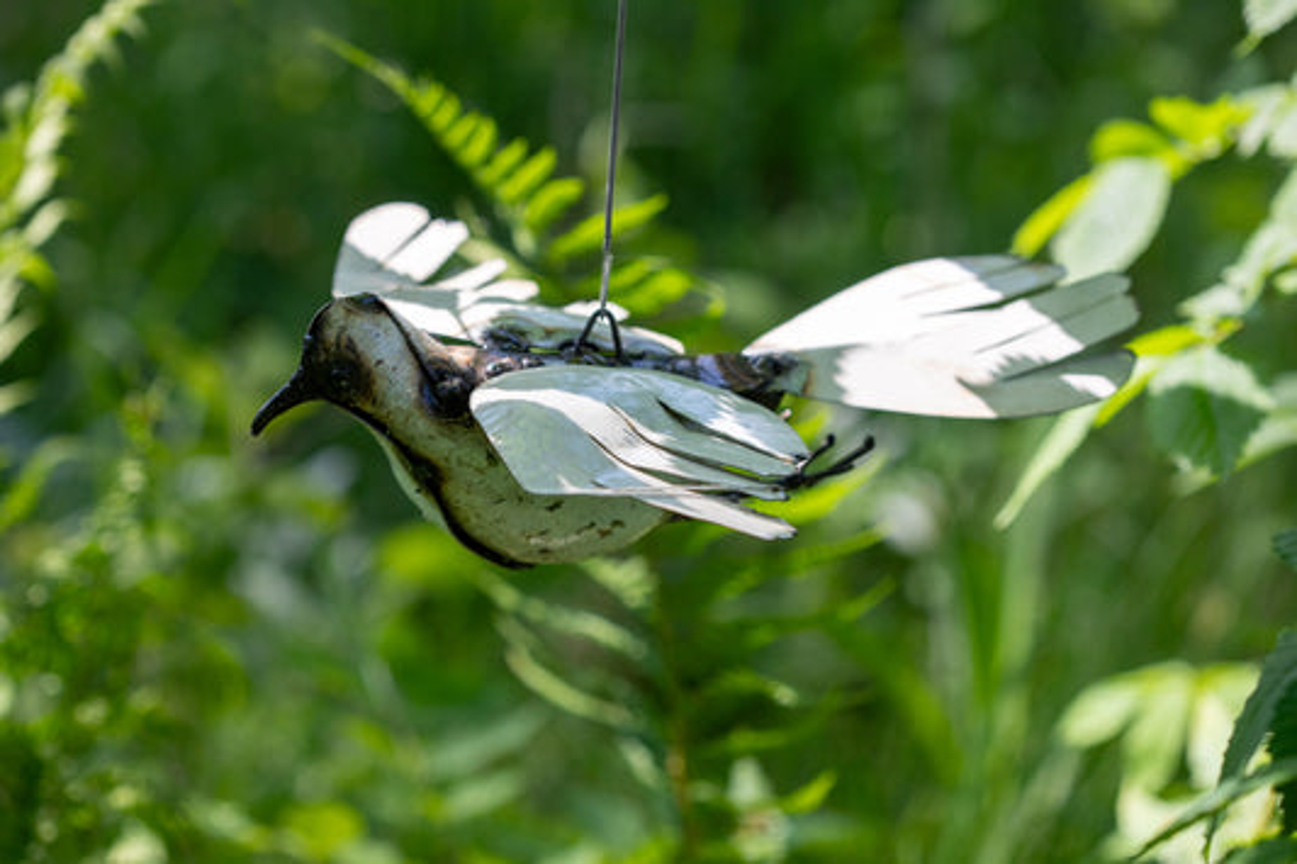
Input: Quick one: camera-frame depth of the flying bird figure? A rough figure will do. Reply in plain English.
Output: The distance between the camera and the flying bird figure comes out to 26 inches.
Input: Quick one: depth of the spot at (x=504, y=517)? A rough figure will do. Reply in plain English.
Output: The distance between the camera and the spot at (x=504, y=517) comes out to 26 inches.
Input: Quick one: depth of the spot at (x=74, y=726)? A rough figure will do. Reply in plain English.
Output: The distance between the camera and the spot at (x=74, y=726) comes out to 39 inches.
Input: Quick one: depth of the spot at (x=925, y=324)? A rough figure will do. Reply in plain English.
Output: The distance between the camera and the spot at (x=925, y=324) comes out to 28 inches.
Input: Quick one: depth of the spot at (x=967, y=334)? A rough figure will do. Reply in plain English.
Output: The distance between the camera and the spot at (x=967, y=334) comes out to 28 inches.
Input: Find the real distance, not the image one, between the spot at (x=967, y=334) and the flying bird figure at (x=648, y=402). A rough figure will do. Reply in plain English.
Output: Measured in 3D, the distance from the spot at (x=967, y=334) to the flying bird figure at (x=648, y=402) is 5 inches.
